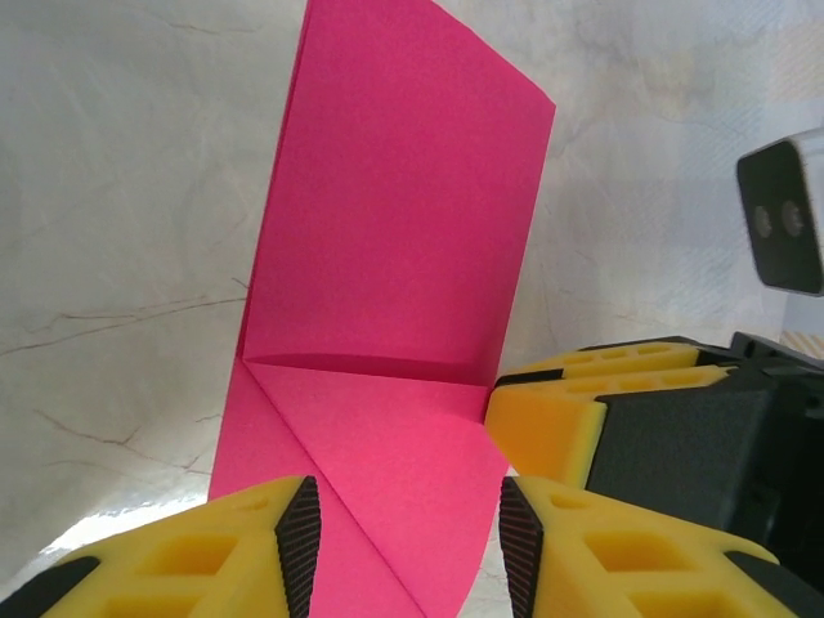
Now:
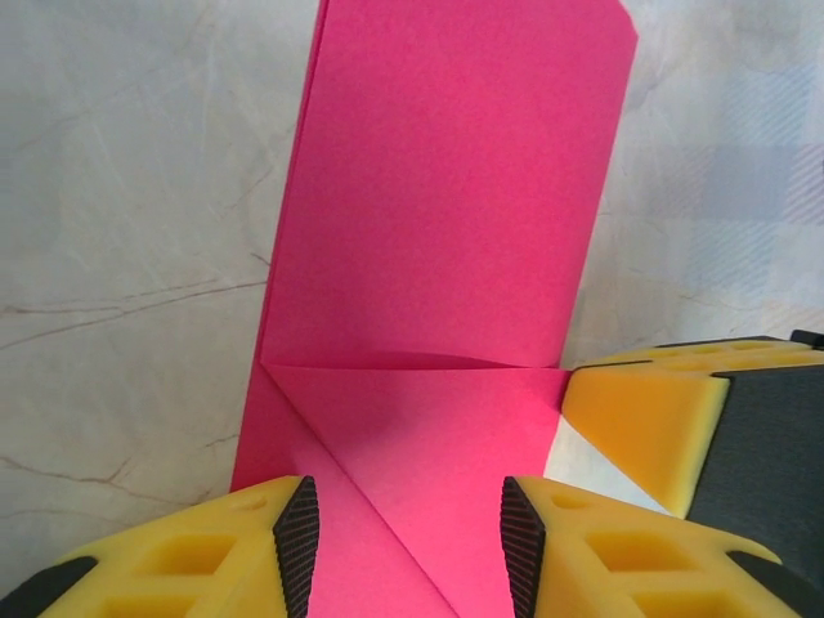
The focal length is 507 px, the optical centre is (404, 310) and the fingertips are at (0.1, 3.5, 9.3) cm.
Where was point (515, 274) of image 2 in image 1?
[453, 298]
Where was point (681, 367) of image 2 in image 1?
[579, 387]
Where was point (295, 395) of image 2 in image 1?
[268, 387]
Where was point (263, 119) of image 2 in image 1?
[242, 181]
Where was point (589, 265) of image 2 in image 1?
[519, 290]
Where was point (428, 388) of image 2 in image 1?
[377, 386]
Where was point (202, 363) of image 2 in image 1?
[195, 359]
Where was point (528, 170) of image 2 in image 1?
[461, 214]
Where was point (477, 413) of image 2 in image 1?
[421, 409]
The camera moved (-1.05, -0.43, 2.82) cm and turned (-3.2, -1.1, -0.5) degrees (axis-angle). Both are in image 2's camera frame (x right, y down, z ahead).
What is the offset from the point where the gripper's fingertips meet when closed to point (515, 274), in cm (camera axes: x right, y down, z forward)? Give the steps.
Same point in image 1: (453, 298)
Lens distortion: small
With the camera's turn undone = (453, 298) rotated by (3.2, 1.1, 0.5) degrees = (463, 270)
Parallax in x = 463 - 515 = -52 px
Pixels from centre = 463 - 404 = 59 px
Depth = (focal length × move right - pixels from centre × move ahead) / parallax = (507 × (-1.05) - 59 × 2.82) / (-52) = (-532.35 - 166.38) / (-52) = -698.73 / (-52) = 13.4 cm
Right of the camera = (x - centre x) × depth / focal length = (515 - 404) × 13.4 / 507 = 2.9 cm
Down from the camera = (y - centre y) × depth / focal length = (274 - 310) × 13.4 / 507 = -1.0 cm
From the fingertips = (right, down, depth) - fingertips = (2.9, -1.0, 13.4) - (0.1, 3.5, 9.3) = (2.8, -4.5, 4.1) cm
Between the fingers? no
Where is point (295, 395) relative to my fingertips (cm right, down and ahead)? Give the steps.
Same point in image 1: (268, 387)
Lens distortion: small
With the camera's turn undone = (268, 387) rotated by (3.2, 1.1, 0.5) degrees = (279, 357)
Parallax in y = 357 - 395 = -38 px
Pixels from centre = 357 - 310 = 47 px
Depth = (focal length × move down - pixels from centre × move ahead) / parallax = (507 × (-0.43) - 47 × 2.82) / (-38) = (-218.01 - 132.54) / (-38) = -350.55 / (-38) = 9.2 cm
Right of the camera = (x - centre x) × depth / focal length = (295 - 404) × 9.2 / 507 = -2.0 cm
Down from the camera = (y - centre y) × depth / focal length = (395 - 310) × 9.2 / 507 = 1.5 cm
From the fingertips = (right, down, depth) - fingertips = (-2.0, 1.5, 9.2) - (0.1, 3.5, 9.3) = (-2.1, -2.0, -0.1) cm
Between the fingers? maybe
